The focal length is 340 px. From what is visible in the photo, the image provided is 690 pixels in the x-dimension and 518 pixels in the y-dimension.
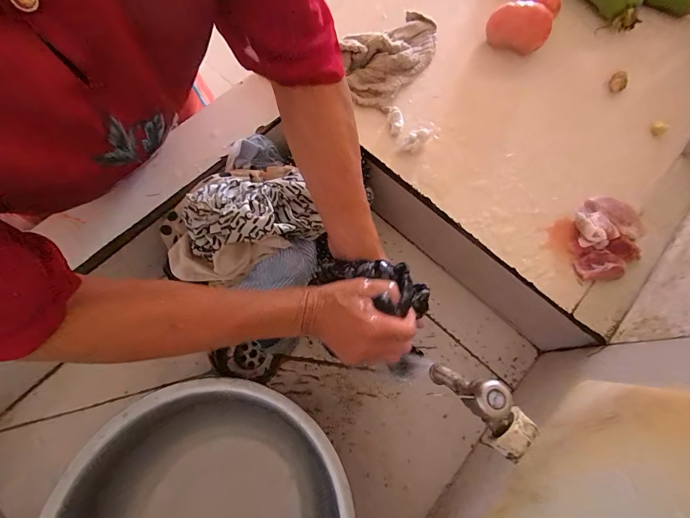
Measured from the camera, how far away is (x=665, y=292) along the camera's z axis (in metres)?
0.391

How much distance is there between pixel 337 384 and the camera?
1.710 feet

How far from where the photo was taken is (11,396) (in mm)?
515

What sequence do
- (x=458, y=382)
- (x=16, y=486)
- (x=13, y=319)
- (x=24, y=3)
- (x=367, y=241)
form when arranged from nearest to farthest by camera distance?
(x=24, y=3)
(x=13, y=319)
(x=458, y=382)
(x=367, y=241)
(x=16, y=486)

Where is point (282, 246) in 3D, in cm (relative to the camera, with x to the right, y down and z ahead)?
(-8.3, -1.6, 44.8)

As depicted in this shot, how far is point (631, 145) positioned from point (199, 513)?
2.862 ft

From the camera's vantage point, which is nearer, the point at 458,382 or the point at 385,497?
the point at 458,382

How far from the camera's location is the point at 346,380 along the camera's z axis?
52.3 cm

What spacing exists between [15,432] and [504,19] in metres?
0.999

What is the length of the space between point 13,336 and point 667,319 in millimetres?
591

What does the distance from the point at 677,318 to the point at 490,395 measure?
0.258 m

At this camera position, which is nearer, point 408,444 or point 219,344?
point 219,344

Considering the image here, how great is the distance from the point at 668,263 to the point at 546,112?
0.361 meters

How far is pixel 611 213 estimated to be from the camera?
446 mm

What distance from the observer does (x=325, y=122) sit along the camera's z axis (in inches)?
13.35

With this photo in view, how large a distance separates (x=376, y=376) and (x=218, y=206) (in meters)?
0.336

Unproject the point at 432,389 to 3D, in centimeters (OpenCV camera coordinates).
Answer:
(13.2, 19.7, 50.8)

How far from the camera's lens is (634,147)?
564 millimetres

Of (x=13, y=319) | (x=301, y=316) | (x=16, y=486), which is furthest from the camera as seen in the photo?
(x=16, y=486)

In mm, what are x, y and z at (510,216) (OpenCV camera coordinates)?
(233, -60, 474)

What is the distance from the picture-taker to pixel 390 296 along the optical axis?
0.346m

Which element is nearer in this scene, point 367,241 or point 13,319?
point 13,319

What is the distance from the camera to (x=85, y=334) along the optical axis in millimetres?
253
